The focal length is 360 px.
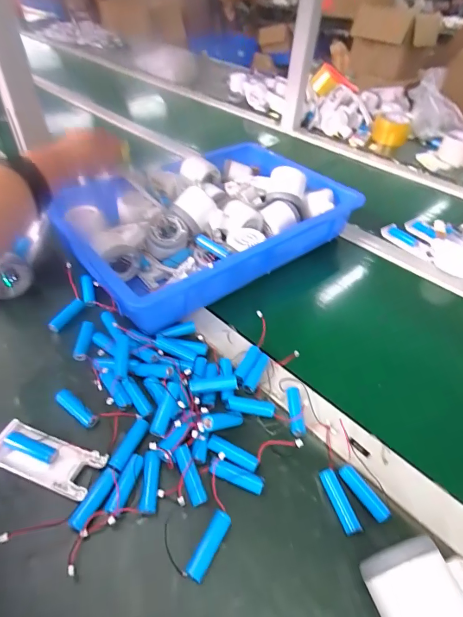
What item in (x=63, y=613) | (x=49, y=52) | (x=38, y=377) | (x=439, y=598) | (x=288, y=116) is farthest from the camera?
(x=49, y=52)

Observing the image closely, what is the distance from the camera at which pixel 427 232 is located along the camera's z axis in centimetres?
64.4

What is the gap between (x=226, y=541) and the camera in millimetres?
302

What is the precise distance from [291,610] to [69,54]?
7.389 ft

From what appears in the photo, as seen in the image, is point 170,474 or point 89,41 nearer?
point 170,474

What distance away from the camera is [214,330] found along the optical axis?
459 mm

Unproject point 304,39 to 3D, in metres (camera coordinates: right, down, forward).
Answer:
(0.173, -0.642, 0.849)

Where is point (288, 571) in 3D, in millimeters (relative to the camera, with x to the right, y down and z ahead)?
(46, 213, 292)

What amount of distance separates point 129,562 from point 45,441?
0.13m

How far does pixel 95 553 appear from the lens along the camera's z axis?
0.29m

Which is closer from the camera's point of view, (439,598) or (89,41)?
(439,598)

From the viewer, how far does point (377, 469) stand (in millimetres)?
349

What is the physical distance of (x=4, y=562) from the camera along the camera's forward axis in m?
0.28

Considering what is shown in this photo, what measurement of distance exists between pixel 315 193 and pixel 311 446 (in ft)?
1.33

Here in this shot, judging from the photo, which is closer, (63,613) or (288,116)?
(63,613)

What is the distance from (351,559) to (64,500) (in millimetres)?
248

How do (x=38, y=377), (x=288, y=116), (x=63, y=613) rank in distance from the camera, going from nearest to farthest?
(x=63, y=613) < (x=38, y=377) < (x=288, y=116)

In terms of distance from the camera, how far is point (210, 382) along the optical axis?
37.9cm

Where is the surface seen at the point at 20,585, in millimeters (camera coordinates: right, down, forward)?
(-161, 212, 274)

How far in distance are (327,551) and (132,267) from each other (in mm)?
392

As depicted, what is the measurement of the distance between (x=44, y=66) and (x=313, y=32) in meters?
1.69

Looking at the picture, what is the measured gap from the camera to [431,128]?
97.7 centimetres

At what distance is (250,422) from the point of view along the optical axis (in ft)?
1.23
